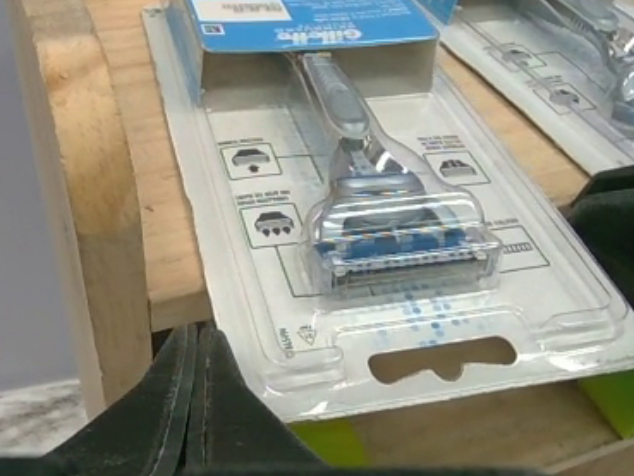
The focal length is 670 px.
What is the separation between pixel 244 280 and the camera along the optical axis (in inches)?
6.59

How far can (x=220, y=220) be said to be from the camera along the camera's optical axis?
0.593 feet

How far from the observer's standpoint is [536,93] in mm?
252

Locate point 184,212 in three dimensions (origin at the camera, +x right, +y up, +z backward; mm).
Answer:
(-37, 7, -185)

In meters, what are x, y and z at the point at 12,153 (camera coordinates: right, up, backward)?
(-0.217, 0.061, -0.459)

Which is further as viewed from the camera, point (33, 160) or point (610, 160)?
point (33, 160)

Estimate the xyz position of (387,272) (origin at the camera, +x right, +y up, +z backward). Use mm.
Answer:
(17, -9, -169)

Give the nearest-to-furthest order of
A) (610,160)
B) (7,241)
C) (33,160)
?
(610,160), (33,160), (7,241)

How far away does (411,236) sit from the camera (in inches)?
6.74

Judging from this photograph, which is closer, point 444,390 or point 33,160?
point 444,390

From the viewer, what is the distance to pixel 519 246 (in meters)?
0.188

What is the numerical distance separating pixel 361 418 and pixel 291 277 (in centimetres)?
24.5

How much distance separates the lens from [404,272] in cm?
17.0

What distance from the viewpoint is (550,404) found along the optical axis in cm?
42.0

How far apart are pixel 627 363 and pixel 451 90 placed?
113 millimetres

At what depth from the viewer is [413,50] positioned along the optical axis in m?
0.231

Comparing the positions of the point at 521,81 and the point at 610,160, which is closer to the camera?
the point at 610,160

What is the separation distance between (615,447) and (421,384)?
1.021 ft

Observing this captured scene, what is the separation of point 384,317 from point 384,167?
0.044 metres

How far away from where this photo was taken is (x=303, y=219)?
185mm

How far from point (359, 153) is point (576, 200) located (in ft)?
0.218

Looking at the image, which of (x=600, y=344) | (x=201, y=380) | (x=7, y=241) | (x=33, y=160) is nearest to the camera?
(x=201, y=380)

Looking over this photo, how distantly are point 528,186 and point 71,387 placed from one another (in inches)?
21.14
